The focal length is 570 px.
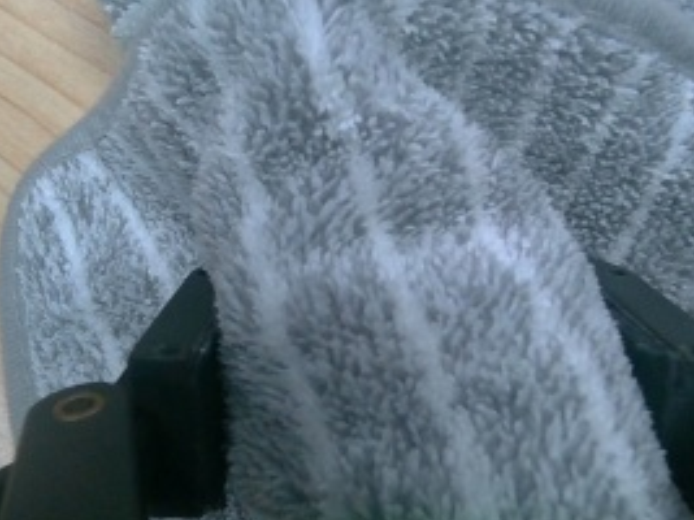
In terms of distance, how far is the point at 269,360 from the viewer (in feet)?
0.245

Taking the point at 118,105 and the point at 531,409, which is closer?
the point at 531,409

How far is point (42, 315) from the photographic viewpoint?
0.297 feet

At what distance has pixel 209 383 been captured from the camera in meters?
0.073

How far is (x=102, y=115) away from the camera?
0.099 meters

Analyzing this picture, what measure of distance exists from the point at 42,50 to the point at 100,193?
51mm

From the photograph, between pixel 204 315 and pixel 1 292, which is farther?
pixel 1 292

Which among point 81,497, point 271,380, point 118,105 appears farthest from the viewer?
point 118,105

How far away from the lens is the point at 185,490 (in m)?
0.072

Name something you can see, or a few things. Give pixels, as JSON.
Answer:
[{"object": "cloth", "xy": [391, 214]}]

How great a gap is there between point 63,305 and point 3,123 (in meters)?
0.053

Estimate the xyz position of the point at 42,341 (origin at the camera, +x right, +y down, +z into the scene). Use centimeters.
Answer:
(-4.8, 1.3, 9.0)

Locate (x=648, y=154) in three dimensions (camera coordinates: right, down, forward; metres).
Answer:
(0.051, -0.018, 0.094)

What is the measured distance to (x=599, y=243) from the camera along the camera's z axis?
96 mm

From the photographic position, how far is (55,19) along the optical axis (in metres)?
0.124

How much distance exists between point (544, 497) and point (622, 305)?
3.2 cm

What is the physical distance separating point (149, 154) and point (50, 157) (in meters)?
0.024

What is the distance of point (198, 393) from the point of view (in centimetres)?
7.0
